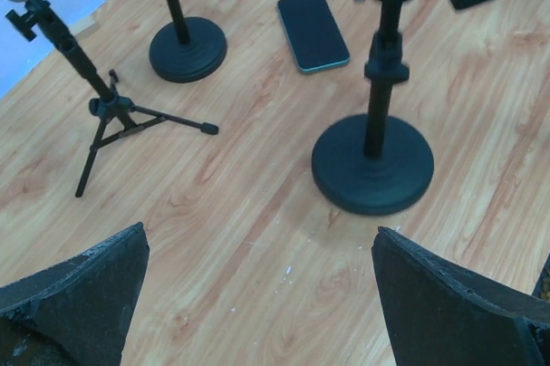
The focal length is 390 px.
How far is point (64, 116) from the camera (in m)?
0.541
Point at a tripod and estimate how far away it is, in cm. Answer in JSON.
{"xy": [110, 107], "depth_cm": 44.3}
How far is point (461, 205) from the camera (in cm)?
42.2
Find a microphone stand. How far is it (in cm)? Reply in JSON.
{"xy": [372, 170], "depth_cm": 36.0}
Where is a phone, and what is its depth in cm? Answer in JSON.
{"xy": [313, 34], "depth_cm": 53.9}
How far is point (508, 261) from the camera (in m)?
0.392
